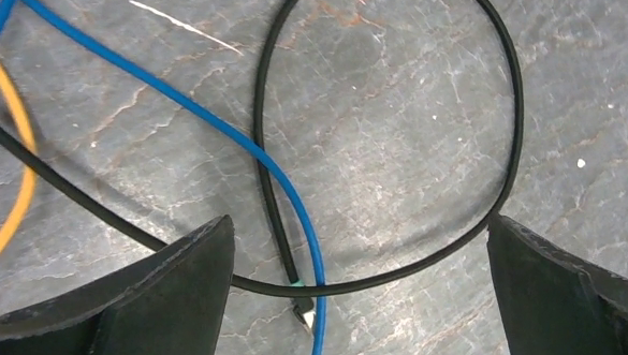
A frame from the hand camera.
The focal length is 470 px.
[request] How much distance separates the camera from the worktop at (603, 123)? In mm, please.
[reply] I'd say 356 mm.
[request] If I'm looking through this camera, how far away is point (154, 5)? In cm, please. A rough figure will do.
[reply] I'd say 29 cm.
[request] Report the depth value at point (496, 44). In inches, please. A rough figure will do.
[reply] Looks like 13 in.
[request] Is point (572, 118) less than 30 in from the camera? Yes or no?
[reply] yes
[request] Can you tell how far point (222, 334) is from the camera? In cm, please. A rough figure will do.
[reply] Somewhere near 31 cm.
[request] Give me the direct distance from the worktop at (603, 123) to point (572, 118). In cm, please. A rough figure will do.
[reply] Somewhere around 3 cm.
